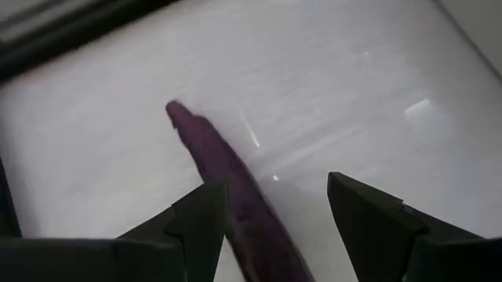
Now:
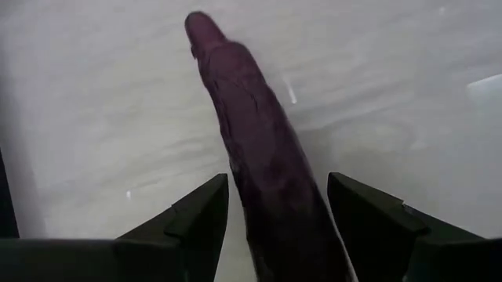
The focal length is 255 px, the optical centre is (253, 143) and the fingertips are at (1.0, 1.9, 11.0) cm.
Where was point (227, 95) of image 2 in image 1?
[199, 148]
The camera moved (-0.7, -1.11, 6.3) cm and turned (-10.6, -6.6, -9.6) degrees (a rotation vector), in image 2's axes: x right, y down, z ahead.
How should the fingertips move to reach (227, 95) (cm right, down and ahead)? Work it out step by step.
Same point in image 1: (199, 148)
Lens distortion: small
Without the rotation = (199, 148) rotated by (10.6, 6.6, 9.6) degrees = (232, 94)
Parallax in x = 232 − 227 = 5 px, too small to triangulate
Estimated depth ≈ 10.7 cm
Right of the camera = (x − centre x) × depth / focal length = (227 − 253) × 10.7 / 255 = -1.1 cm
Down from the camera = (y − centre y) × depth / focal length = (95 − 143) × 10.7 / 255 = -2.0 cm
Offset = (right, down, depth) − fingertips = (-1.1, -2.0, 10.7) − (1.0, 1.9, 11.0) = (-2.1, -3.9, -0.3) cm
Between the fingers? no
